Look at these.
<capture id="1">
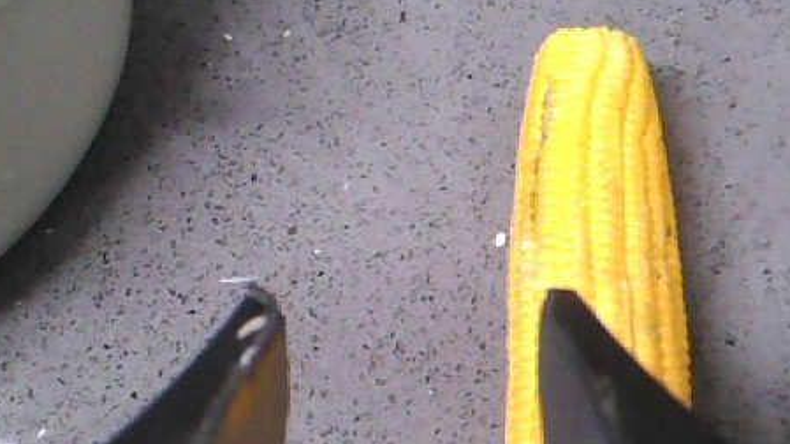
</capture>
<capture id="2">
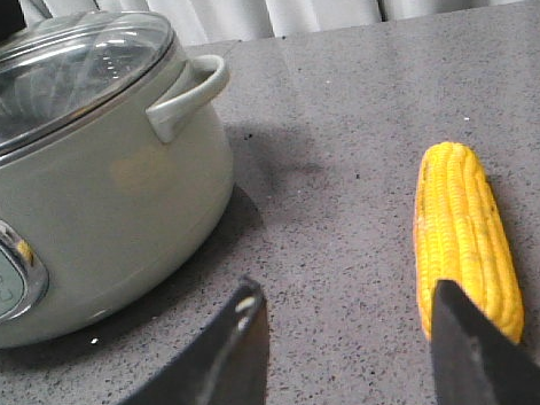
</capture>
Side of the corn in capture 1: right.
